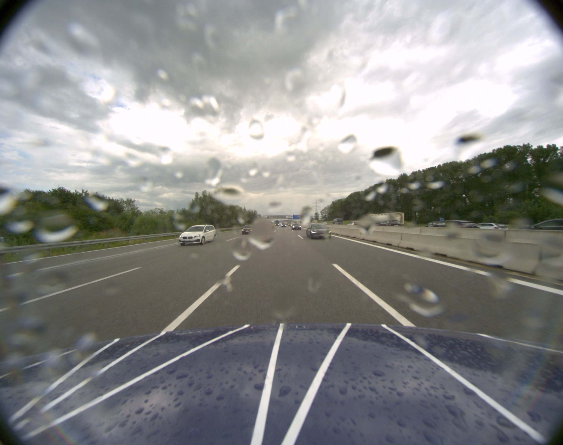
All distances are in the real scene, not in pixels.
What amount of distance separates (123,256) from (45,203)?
53650 mm

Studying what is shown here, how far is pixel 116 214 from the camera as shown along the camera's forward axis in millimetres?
53727

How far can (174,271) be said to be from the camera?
23.7 ft

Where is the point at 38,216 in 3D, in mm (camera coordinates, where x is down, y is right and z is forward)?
(-1430, -41768, 33763)

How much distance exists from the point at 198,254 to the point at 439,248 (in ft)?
38.6

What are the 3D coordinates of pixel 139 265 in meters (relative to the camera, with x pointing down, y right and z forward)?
(1.78, -6.31, 8.71)

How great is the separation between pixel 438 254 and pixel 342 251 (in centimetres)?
416

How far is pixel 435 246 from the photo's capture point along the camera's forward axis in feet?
28.2

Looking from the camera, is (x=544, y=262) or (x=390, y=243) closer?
(x=544, y=262)

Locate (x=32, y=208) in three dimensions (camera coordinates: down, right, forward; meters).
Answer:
(-2.89, -44.74, 35.30)

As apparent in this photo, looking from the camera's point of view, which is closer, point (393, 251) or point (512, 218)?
point (393, 251)

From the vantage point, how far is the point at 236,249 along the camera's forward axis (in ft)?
43.1

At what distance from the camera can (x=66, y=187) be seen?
4547 centimetres

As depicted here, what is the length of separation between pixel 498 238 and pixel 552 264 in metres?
6.97

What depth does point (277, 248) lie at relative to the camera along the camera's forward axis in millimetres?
12704

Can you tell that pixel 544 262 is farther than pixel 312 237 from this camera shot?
No

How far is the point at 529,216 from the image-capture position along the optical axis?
47408 mm

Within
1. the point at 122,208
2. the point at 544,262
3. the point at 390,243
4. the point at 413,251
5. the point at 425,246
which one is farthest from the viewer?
the point at 122,208

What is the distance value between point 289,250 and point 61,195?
192ft

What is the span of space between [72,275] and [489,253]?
14.3m

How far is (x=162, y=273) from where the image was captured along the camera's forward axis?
707 cm

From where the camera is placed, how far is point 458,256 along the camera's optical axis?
7378mm

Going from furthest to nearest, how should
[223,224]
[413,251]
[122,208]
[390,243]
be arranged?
[122,208]
[223,224]
[390,243]
[413,251]
